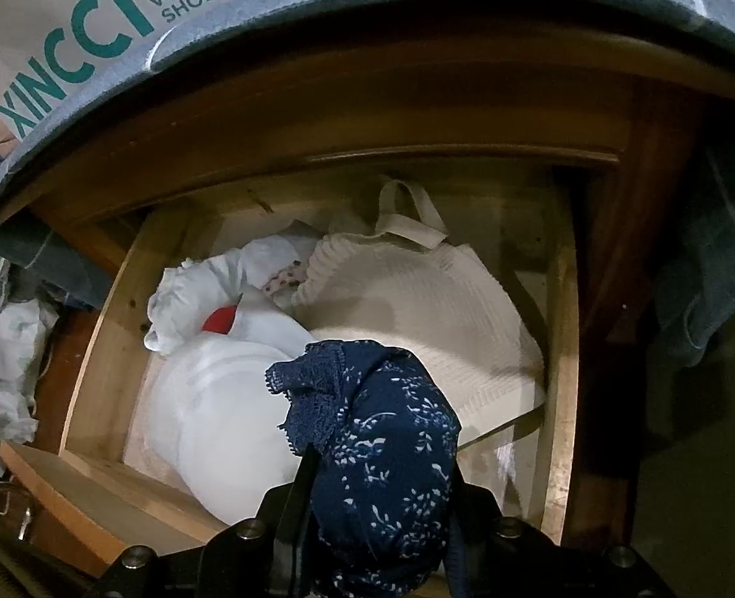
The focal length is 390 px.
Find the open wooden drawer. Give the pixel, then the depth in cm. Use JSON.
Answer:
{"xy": [110, 336], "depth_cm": 29.3}

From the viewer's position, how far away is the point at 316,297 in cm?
23.3

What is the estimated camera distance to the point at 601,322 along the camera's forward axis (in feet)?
0.729

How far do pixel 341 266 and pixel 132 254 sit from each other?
22.2 centimetres

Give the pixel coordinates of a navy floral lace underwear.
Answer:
(385, 463)

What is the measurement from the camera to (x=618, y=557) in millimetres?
56

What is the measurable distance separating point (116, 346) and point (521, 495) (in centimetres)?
34.4

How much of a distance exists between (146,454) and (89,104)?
11.78 inches

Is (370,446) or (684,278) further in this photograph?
(684,278)

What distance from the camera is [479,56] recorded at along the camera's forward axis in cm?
8.4

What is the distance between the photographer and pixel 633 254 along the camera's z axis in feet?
0.528

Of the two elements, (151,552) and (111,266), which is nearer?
(151,552)

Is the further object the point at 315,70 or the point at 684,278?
the point at 684,278

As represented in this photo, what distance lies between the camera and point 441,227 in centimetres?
23.1

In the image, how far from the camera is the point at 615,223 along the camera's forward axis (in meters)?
0.152

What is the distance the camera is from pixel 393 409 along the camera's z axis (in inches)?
3.89

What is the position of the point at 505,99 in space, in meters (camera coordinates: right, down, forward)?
(0.046, -0.070, 0.115)

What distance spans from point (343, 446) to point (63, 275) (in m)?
0.375

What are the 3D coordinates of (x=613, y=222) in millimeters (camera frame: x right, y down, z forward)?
(113, -40, 153)

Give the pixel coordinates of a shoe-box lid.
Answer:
(112, 20)
